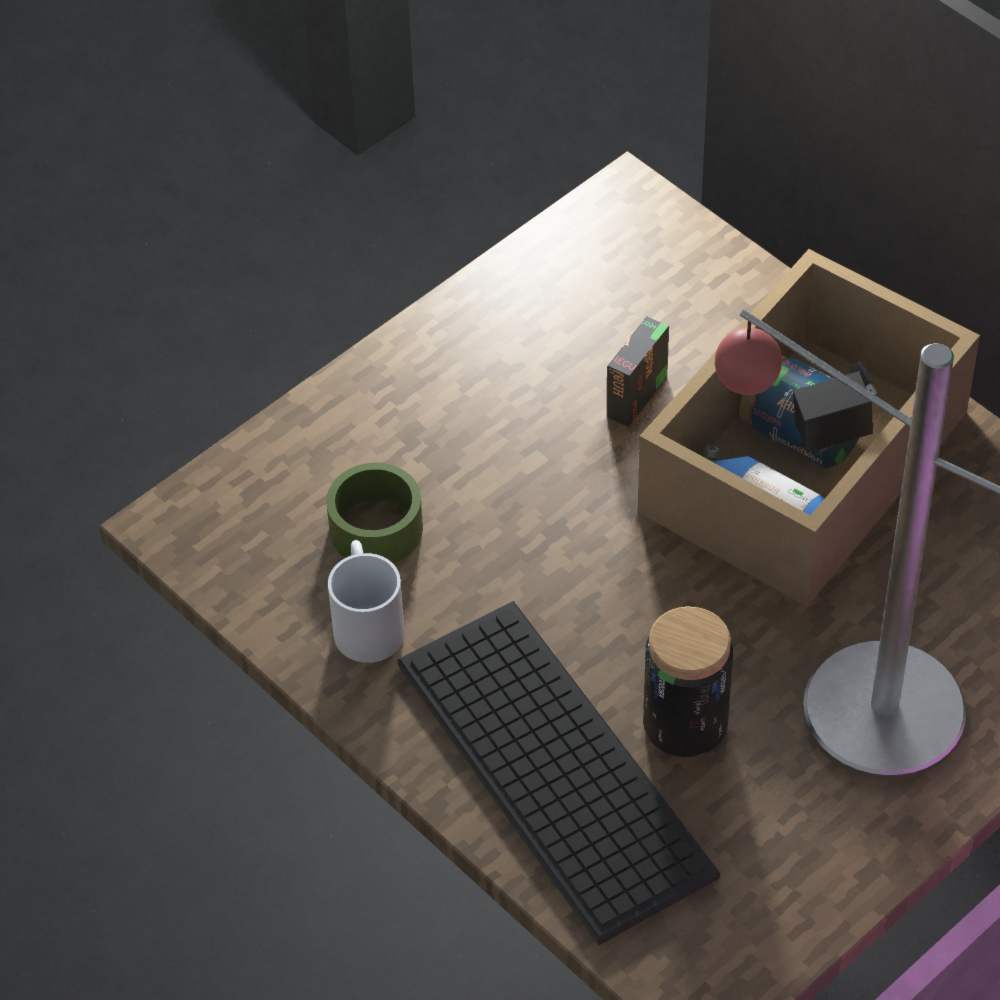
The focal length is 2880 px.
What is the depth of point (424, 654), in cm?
275.1
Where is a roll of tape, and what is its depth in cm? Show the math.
Pixel: (372, 488)
Endpoints: (328, 513), (421, 513)
Span in the image = 421 - 328 = 93 px
Actual span ≈ 9.1 cm
Depth = focal length · actual span / span in the image = 2880 · 9.1 / 93 = 281.8 cm
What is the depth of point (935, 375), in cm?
231.2
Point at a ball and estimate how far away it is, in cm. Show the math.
Pixel: (748, 361)
Endpoints: (715, 361), (781, 361)
Span in the image = 781 - 715 = 66 px
Actual span ≈ 5.6 cm
Depth = focal length · actual span / span in the image = 2880 · 5.6 / 66 = 244.4 cm
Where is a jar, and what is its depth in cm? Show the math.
Pixel: (687, 682)
Endpoints: (644, 680), (730, 683)
Span in the image = √((730 - 644)² + (683 - 680)²) = 86 px
Actual span ≈ 7.8 cm
Depth = focal length · actual span / span in the image = 2880 · 7.8 / 86 = 261.2 cm
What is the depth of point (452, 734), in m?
2.70
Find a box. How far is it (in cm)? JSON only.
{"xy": [832, 413], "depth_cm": 276.9}
